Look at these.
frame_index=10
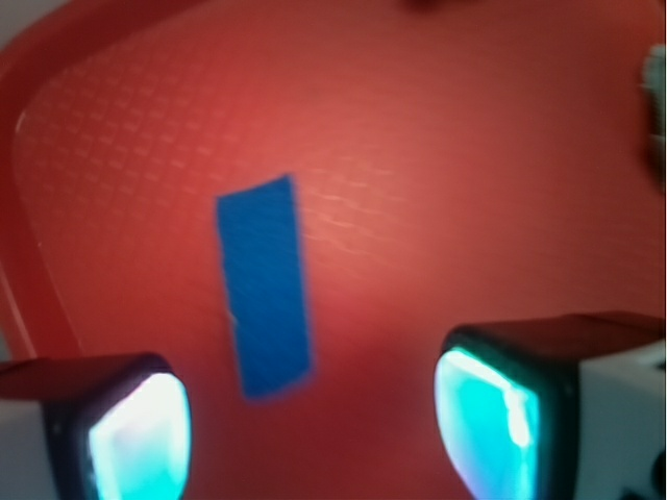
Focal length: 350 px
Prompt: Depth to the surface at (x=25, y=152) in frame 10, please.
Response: around 13.1 centimeters

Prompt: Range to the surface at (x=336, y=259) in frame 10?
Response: around 13.2 centimeters

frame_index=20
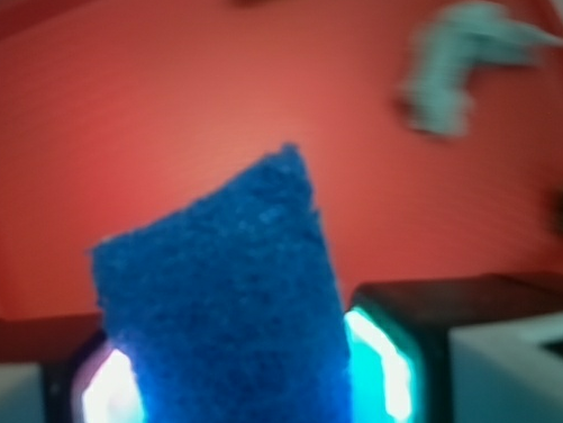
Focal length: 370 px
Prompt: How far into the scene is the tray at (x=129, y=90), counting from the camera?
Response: around 21.1 centimeters

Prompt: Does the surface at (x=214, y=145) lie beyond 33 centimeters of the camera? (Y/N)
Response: N

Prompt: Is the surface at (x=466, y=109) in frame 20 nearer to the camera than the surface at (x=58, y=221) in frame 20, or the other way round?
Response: the surface at (x=58, y=221) in frame 20

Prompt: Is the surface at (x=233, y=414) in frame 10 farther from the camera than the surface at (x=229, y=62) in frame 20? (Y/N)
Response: N

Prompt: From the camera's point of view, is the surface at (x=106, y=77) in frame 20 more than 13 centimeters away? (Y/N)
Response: Y

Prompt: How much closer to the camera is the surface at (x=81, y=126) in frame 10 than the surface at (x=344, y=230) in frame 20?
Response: 8.7 centimeters

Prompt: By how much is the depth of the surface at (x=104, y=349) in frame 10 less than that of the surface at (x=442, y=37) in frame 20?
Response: 8.2 centimeters

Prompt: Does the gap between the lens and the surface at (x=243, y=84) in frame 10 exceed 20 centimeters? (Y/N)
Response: N

